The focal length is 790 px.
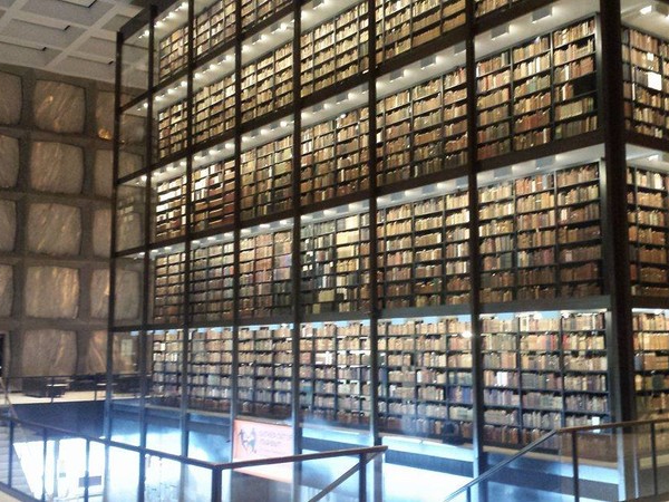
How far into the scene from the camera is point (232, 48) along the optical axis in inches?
496

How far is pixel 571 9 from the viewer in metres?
7.43

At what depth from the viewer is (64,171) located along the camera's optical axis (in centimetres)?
1993

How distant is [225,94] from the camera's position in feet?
43.7

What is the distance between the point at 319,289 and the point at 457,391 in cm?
281

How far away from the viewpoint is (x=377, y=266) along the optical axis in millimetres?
9650

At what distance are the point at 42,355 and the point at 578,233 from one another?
15290mm

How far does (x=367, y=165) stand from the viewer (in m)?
10.00

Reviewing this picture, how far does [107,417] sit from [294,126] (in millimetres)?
7593

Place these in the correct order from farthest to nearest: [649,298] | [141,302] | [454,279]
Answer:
[141,302]
[454,279]
[649,298]

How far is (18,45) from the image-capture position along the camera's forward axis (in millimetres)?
18307

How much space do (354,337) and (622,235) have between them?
4304 mm

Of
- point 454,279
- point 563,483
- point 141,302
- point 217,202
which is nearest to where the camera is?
point 563,483

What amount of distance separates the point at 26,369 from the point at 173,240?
717 centimetres

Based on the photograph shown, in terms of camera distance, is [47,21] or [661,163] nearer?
[661,163]

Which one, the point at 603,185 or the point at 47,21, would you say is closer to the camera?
the point at 603,185

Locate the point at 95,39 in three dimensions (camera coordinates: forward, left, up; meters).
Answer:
(17.79, 5.26, 4.66)

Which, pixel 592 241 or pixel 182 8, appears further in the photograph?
pixel 182 8

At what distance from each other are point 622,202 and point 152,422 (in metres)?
10.0

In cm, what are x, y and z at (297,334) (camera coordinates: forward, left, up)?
(1080, 50, -113)

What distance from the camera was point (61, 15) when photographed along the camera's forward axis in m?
16.2

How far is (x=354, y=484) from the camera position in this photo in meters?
4.30

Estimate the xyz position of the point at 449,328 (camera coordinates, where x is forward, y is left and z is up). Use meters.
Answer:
(8.92, -1.31, -0.88)
